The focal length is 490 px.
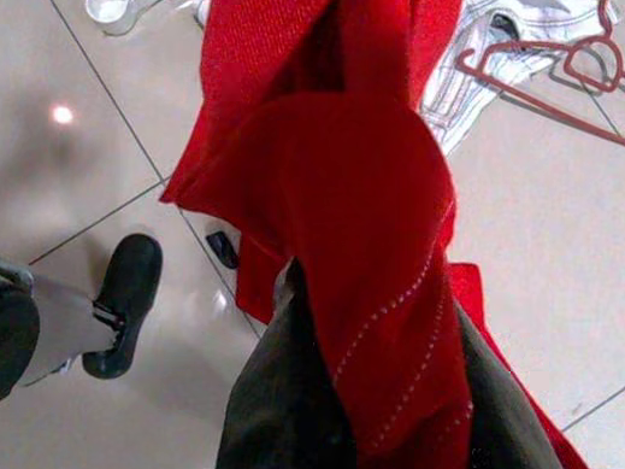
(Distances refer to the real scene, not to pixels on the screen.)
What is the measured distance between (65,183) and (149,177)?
0.119 meters

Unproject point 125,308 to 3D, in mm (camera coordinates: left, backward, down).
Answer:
(235, -611, 92)

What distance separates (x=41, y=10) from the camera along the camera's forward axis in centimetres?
69.4

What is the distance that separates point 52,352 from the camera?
0.424m

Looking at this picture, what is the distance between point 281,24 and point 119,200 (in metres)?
0.646

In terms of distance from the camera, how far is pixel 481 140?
26.54 inches

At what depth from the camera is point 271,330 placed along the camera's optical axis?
0.067 meters

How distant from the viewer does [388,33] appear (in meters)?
0.074

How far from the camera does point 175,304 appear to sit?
2.185ft

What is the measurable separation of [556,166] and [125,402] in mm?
675

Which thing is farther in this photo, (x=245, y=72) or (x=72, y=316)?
(x=72, y=316)

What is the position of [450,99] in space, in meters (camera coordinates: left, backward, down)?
(-0.182, -0.631, -0.177)

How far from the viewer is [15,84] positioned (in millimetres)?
689

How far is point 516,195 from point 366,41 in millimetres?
659

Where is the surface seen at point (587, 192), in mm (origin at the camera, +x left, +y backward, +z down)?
(-386, -673, -59)

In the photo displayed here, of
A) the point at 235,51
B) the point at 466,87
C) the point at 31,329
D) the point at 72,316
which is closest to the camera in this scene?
the point at 235,51

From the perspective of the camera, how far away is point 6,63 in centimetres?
69.2

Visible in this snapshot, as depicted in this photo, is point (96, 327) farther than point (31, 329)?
Yes

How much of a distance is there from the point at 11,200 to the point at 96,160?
13.2 centimetres

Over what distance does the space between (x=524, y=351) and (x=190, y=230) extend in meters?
0.491

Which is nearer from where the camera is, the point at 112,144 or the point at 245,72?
the point at 245,72

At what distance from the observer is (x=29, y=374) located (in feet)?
1.299

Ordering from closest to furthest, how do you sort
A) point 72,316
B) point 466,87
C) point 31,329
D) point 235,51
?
point 235,51 < point 31,329 < point 72,316 < point 466,87
